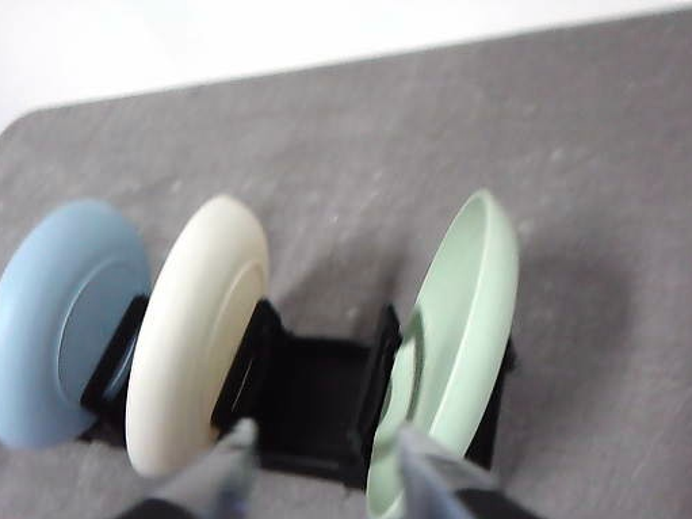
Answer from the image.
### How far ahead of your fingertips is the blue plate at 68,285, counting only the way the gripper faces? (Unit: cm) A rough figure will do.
26

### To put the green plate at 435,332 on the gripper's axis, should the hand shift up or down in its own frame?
down

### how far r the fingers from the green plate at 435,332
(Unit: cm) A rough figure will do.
31

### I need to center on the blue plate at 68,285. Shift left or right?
left

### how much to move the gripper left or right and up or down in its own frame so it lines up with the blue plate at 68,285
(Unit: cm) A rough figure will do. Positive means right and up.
(-16, -5)

